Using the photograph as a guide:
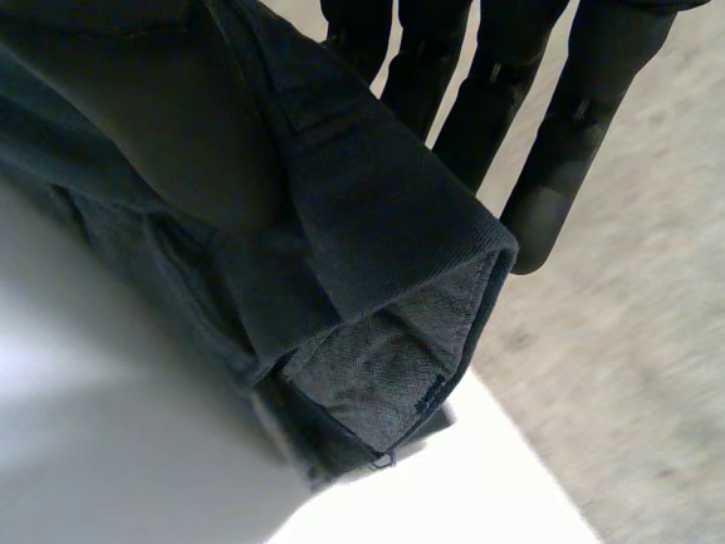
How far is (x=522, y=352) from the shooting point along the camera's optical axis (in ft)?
1.971

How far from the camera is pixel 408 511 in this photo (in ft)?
1.297

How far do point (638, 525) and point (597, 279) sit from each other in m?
0.271

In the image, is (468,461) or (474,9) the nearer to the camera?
(468,461)

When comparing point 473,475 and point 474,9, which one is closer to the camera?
point 473,475

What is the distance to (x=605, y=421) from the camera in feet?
1.835

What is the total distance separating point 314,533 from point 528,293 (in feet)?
1.278

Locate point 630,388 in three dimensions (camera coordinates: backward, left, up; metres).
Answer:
(-0.550, -0.299, -0.130)

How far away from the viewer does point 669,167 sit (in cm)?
54.4

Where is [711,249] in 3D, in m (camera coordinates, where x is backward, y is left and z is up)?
(-0.523, -0.375, 0.024)

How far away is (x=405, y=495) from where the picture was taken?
0.403m

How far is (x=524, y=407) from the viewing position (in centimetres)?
59.7

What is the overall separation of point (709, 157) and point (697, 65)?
10.6 cm

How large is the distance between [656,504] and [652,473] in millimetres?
33

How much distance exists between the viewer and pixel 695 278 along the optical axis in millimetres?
529

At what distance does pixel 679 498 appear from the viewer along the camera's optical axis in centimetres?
52.7

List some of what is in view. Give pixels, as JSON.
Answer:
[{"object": "garment", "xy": [347, 211]}]
